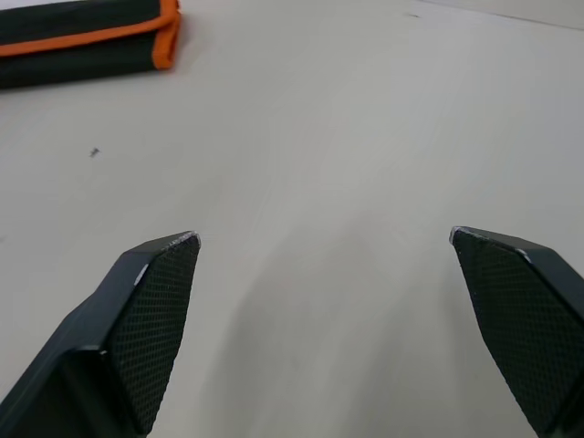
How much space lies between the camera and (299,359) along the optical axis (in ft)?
0.394

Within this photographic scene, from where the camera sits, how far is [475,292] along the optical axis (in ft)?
0.296

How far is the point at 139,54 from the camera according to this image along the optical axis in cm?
22.8

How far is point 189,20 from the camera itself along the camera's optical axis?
27.3 centimetres

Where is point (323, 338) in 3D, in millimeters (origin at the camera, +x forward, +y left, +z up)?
(123, -11, -43)

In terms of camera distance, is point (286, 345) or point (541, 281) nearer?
point (541, 281)

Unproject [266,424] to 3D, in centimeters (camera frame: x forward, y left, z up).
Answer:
(10.9, 0.7, -6.5)

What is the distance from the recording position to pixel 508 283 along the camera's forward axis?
75 millimetres

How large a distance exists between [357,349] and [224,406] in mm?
46

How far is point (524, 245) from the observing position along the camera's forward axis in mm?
74

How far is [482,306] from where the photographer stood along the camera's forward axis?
87 millimetres

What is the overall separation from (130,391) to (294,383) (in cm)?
6.7

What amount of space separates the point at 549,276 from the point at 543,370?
0.017 meters

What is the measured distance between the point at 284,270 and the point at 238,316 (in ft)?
0.080

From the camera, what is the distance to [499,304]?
7.9 centimetres

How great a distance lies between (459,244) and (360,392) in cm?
5.5

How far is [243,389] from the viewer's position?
11.5 centimetres

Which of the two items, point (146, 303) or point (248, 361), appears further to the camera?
point (248, 361)

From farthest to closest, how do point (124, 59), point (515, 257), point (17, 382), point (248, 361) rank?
point (124, 59) → point (248, 361) → point (515, 257) → point (17, 382)

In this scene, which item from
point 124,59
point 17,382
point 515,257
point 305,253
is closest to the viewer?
point 17,382

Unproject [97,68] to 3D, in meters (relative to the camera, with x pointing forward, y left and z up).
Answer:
(0.232, 0.125, 0.093)

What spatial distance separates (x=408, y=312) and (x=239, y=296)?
0.199 ft

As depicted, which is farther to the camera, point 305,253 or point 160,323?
point 305,253
